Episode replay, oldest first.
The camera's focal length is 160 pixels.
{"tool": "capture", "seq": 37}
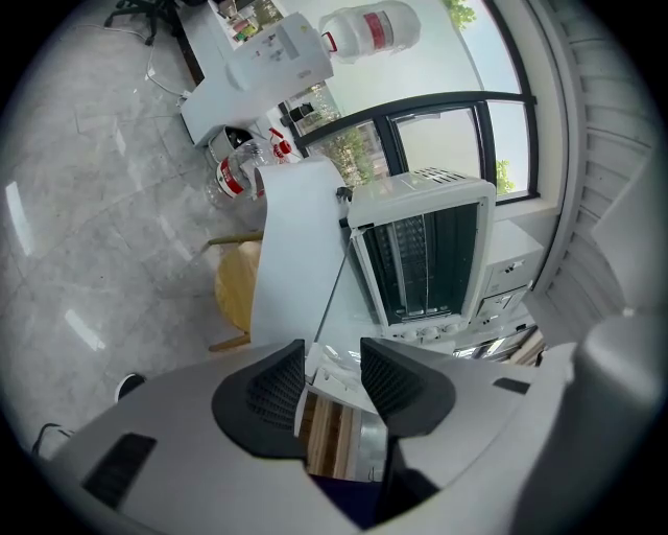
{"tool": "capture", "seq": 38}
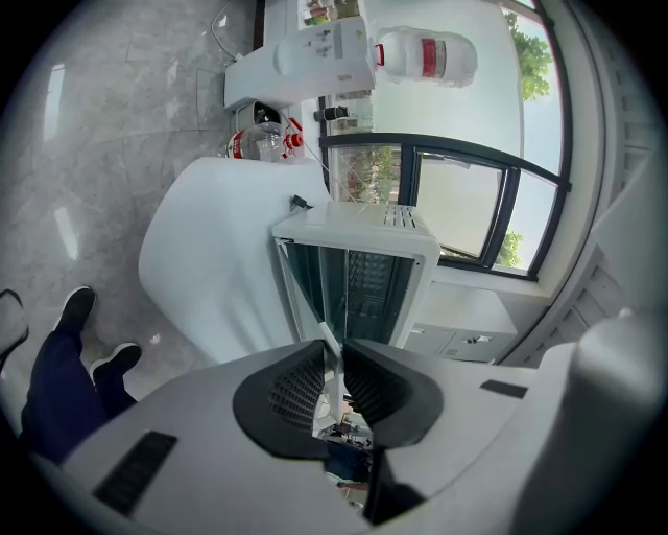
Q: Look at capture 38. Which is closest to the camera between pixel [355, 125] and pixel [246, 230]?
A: Pixel [246, 230].
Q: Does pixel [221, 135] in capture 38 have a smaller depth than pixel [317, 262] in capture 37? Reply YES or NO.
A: NO.
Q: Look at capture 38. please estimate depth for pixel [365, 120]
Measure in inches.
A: ~37.5 inches.
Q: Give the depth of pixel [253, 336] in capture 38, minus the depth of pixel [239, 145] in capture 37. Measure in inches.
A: -19.7 inches.
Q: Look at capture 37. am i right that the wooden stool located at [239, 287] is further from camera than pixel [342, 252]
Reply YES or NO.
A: YES.
